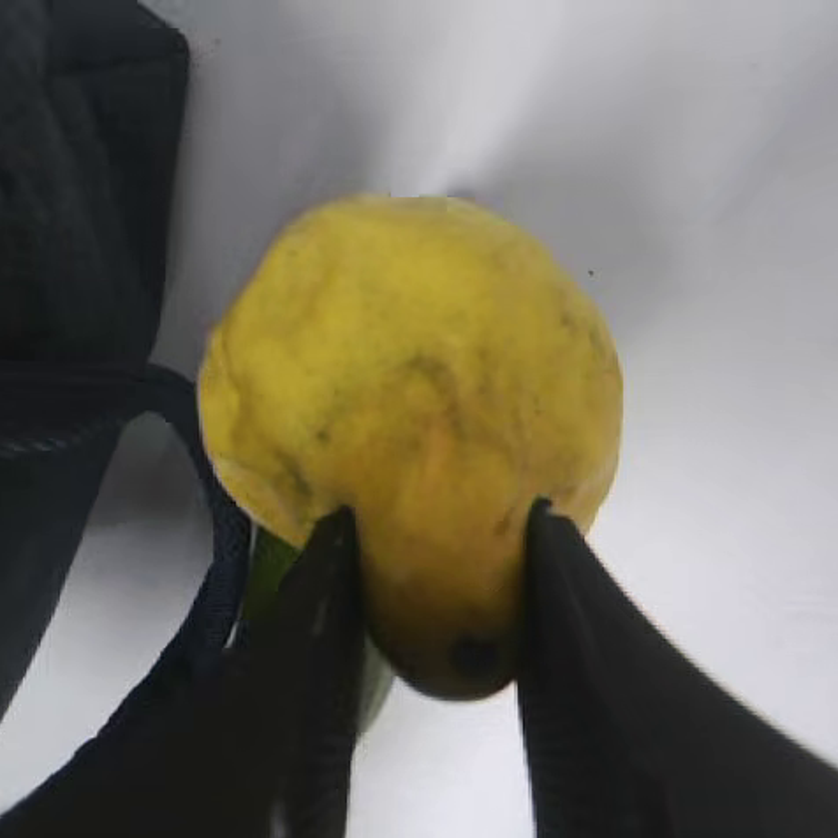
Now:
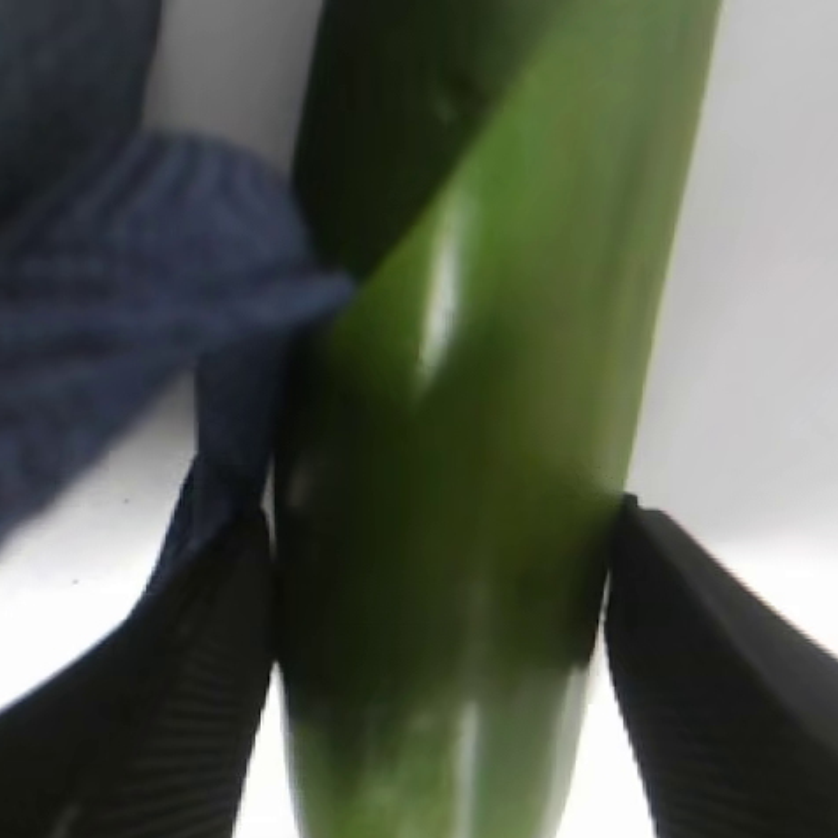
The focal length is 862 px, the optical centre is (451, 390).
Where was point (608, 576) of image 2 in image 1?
on the gripper
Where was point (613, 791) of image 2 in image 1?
[437, 736]
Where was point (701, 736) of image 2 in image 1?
on the gripper
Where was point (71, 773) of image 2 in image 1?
on the gripper
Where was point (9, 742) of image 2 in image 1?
on the gripper
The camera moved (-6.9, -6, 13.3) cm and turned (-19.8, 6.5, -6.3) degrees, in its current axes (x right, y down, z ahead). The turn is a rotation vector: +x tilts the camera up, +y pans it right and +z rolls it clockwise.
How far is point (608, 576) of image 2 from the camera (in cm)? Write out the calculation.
Same point in image 1: it moves with the camera, so can't triangulate
Estimated depth: about 11.7 cm
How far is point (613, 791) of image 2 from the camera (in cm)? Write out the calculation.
Same point in image 1: (437, 736)
Lens distortion: small
Corrected for the turn = (437, 736) rotated by (19.8, -6.5, 6.3) degrees = (322, 415)
Disparity in y = 415 - 791 = -376 px
Pixels from centre = 415 - 390 = 25 px
Depth = (focal length * move down - pixels from centre * move ahead) / disparity = (862 * (-6) - 25 * 13.3) / (-376) = (-5172 - 332.5) / (-376) = -5504.5 / (-376) = 14.6 cm
